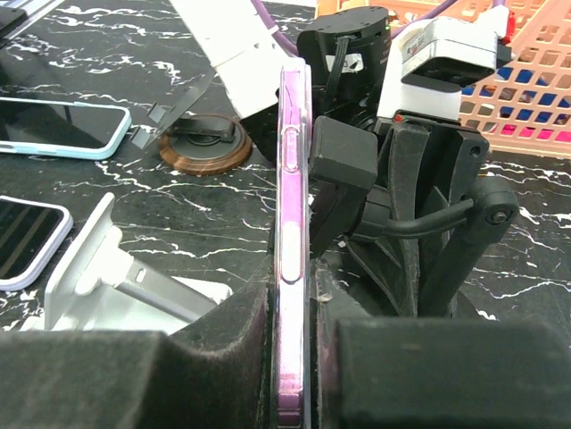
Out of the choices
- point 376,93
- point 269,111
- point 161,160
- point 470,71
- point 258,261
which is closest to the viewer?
point 470,71

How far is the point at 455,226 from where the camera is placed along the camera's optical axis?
198 mm

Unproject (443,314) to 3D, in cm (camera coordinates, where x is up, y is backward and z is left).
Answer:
(-6.3, -23.7, -10.0)

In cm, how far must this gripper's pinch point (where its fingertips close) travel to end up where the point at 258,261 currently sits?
16.8

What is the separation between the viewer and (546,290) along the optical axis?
300 mm

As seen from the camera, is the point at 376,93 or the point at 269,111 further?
the point at 269,111

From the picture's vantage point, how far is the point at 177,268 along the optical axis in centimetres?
30.8

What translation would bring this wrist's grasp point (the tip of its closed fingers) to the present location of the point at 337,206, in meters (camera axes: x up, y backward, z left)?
(0.023, -0.034, -0.021)

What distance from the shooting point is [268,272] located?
12.3 cm

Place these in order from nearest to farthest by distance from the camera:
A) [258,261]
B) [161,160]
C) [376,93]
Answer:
[376,93], [258,261], [161,160]

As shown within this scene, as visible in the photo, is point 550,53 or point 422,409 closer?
point 422,409

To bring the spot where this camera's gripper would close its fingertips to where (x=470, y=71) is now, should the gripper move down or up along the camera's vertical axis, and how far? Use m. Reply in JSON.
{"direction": "up", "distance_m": 0.100}

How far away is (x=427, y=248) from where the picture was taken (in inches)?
9.37

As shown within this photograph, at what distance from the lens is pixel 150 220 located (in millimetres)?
339

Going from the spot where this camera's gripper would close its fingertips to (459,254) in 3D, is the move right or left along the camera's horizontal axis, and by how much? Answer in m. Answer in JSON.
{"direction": "right", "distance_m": 0.091}

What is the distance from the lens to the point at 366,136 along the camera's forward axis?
182mm

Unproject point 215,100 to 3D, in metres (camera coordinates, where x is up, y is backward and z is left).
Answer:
(0.133, -0.462, 0.081)

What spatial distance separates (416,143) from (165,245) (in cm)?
21.1

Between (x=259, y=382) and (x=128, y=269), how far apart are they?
0.558 feet

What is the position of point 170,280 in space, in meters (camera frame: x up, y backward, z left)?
(-0.040, -0.244, 0.070)

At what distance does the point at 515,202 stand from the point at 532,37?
0.228m

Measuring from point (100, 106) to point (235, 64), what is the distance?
0.183 metres

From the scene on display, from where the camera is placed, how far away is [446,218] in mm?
197

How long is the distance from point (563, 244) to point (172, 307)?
0.338 meters

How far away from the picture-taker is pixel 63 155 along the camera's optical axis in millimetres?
383

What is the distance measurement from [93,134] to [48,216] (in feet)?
0.352
